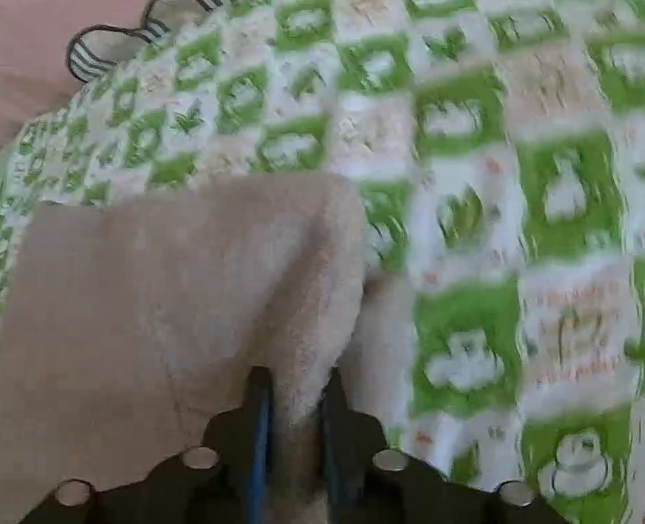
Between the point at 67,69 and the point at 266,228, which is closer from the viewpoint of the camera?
the point at 266,228

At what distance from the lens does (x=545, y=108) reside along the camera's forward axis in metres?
0.14

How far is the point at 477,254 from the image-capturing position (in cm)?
14.3

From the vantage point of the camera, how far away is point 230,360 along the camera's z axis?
123 mm

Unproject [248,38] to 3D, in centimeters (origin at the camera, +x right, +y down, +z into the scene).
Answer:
(-4.5, -14.4, 23.7)

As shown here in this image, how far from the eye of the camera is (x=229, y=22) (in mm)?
249

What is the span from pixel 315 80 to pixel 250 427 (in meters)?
0.18

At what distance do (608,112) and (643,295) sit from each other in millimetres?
68

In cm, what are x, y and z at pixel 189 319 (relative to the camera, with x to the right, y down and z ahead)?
(-4.4, 1.9, 13.2)

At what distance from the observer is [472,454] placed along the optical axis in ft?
0.40

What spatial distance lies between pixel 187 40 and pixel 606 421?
1.073 ft

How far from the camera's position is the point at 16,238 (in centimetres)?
31.4

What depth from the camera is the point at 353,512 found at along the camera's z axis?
6.8 cm

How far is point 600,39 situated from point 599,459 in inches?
6.38

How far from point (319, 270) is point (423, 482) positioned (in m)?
0.07

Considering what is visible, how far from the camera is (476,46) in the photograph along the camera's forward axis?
172 mm

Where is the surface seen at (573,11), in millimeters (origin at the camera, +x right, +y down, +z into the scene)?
(127, -124, 151)

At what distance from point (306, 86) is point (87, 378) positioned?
17.7cm

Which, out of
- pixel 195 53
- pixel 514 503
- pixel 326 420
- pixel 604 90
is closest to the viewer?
pixel 514 503

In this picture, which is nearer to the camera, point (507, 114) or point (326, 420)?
point (326, 420)

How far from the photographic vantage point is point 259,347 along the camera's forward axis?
121 mm

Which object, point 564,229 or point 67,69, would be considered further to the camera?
point 67,69

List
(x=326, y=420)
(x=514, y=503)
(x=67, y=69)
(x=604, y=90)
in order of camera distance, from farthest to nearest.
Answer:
(x=67, y=69)
(x=604, y=90)
(x=326, y=420)
(x=514, y=503)
